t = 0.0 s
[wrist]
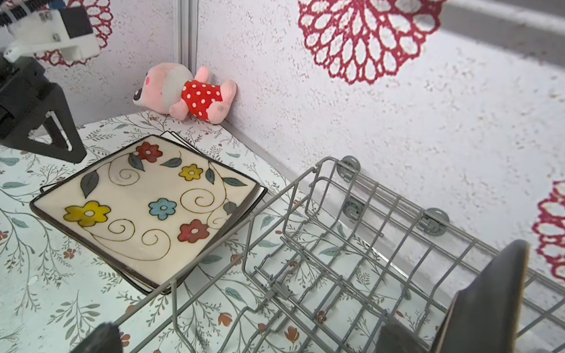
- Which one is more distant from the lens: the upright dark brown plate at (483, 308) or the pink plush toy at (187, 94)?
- the pink plush toy
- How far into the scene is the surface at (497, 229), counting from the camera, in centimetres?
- about 38.7 cm
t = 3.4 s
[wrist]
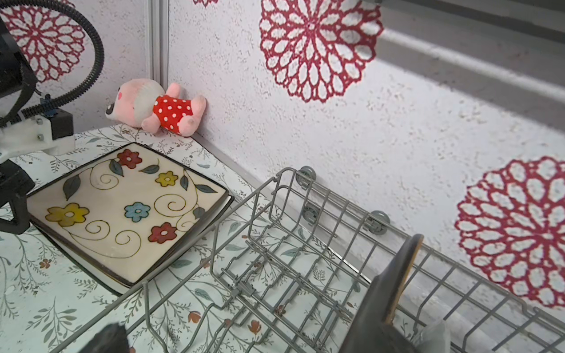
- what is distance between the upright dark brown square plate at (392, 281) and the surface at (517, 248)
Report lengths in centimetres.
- about 28.0 cm
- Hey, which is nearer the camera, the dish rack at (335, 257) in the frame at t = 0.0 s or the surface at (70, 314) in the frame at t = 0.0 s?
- the surface at (70, 314) in the frame at t = 0.0 s
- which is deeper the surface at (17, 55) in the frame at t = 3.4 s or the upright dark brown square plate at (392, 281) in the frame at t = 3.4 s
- the surface at (17, 55) in the frame at t = 3.4 s
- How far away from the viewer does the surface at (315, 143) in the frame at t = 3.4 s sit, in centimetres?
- about 51.1 cm
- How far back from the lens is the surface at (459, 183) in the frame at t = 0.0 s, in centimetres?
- about 39.8 cm
